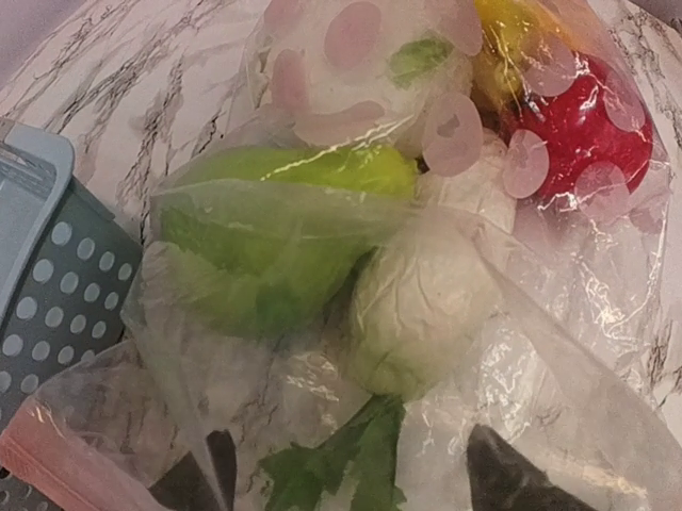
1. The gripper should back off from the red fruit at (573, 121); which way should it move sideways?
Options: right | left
left
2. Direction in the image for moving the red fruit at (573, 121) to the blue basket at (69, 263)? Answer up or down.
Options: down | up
down
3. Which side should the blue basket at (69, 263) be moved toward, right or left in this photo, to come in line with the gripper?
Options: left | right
right
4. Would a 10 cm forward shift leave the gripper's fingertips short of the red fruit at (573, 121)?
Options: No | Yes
No
